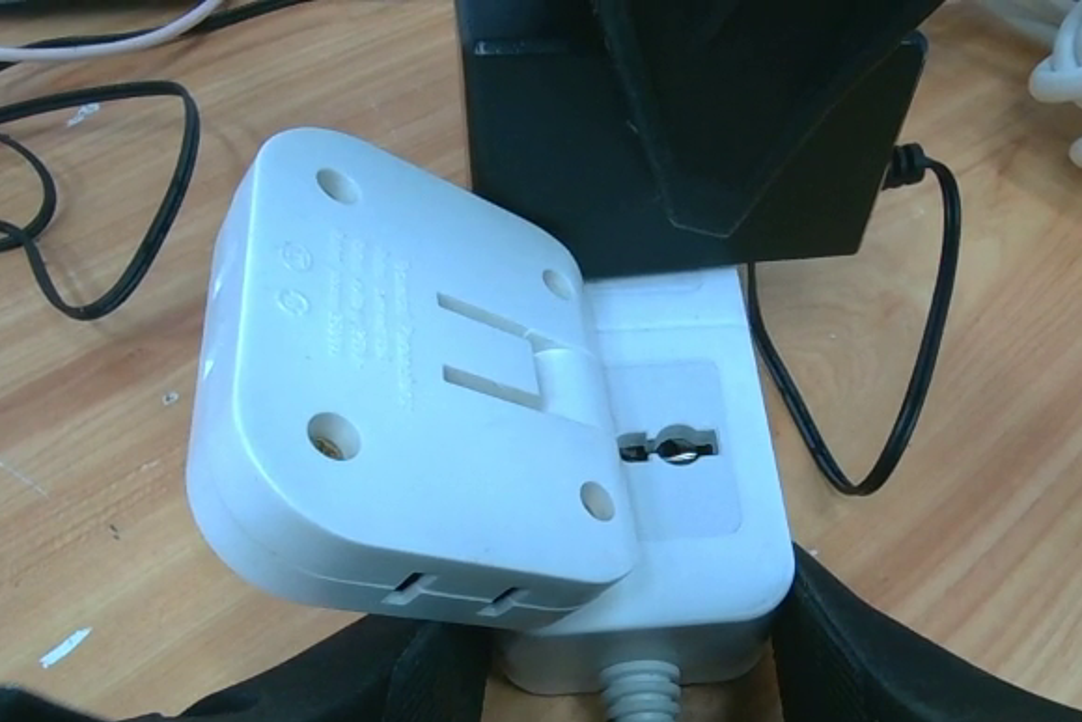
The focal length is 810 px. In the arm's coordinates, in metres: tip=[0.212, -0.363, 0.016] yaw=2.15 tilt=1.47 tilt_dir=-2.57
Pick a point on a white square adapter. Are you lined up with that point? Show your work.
White square adapter: pixel (484, 446)
Going straight down, the gripper lands at: (641, 556)
Error right in the image ≈ -0.022 m
Error up in the image ≈ -0.011 m, ignoring height (the point only appears above the landing spot because of the viewpoint)
Image right, in the arm's axes = (cos(yaw), sin(yaw)) = (cos(2.15), sin(2.15)) = (-0.547, 0.837)
Image up, in the arm's axes = (-sin(yaw), cos(yaw)) = (-0.837, -0.547)
Move = error right * image right + error up * image up = -0.022 * (-0.547, 0.837) + (-0.011) * (-0.837, -0.547) = (0.021, -0.012) m
New position = tip + move = (0.212, -0.363) + (0.021, -0.012) = (0.233, -0.375) m
Distance to move = sqrt(0.021^2 + (-0.012)^2) = 0.024 m
Lined up (within 0.02 m)? 0.024 >= 0.02, so no
